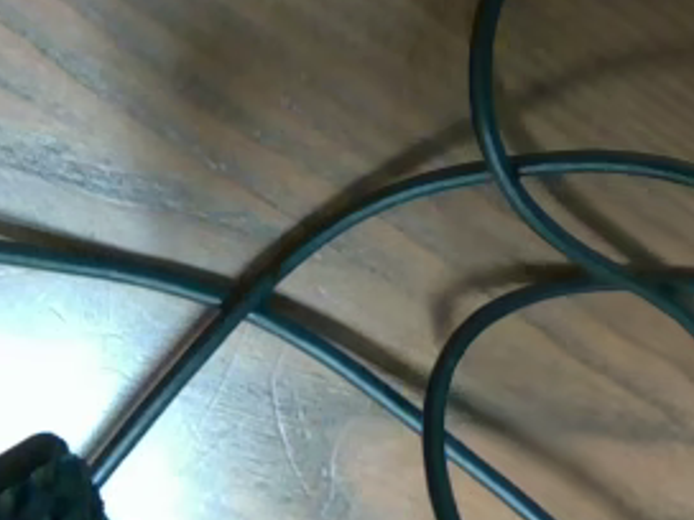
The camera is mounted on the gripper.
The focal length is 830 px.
depth from camera for point <399, 144>
Answer:
0.177m
What's the camera depth reading for point <631, 498>?
Answer:
0.208m
What's the camera depth reading for point <480, 192>?
Answer:
0.183m
how far away is point <302, 245> from the camera in this shot
Answer:
0.178m
